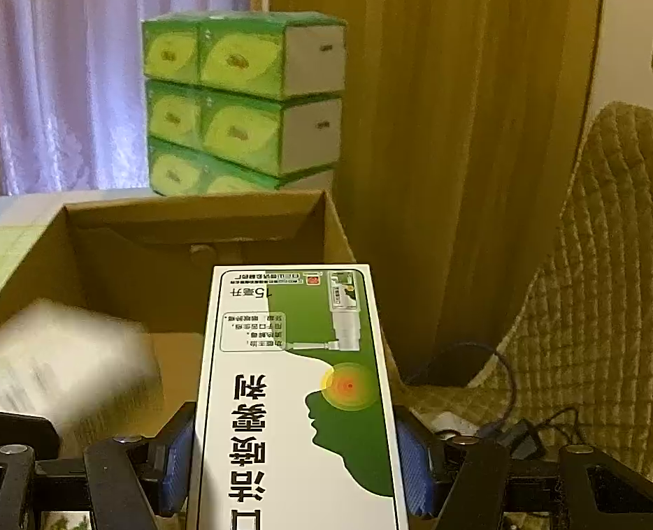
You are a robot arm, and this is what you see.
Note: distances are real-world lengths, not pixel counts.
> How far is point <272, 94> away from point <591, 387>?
roughly 53.7 cm
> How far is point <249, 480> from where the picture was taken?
roughly 11.1 cm
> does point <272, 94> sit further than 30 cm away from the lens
yes
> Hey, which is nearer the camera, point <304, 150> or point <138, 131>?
point <304, 150>
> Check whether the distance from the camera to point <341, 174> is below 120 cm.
yes
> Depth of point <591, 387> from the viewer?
roughly 62.4 cm
